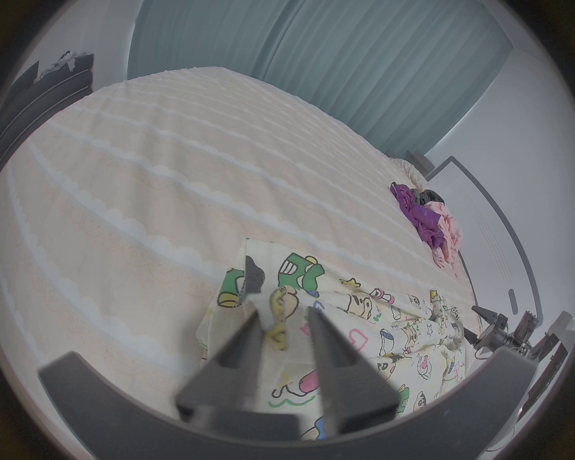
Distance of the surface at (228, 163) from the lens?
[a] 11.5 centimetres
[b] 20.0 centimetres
[b] 20.0 centimetres
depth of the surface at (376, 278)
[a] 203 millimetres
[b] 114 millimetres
[a] 203 millimetres
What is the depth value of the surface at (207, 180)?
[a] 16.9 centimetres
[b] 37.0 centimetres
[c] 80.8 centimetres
[a] 16.9 centimetres
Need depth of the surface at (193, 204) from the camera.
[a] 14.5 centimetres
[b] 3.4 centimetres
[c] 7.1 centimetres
[a] 14.5 centimetres
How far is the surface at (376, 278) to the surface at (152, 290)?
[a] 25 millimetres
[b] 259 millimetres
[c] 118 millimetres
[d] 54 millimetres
[b] 259 millimetres
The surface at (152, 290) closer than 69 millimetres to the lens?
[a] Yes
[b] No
[b] No
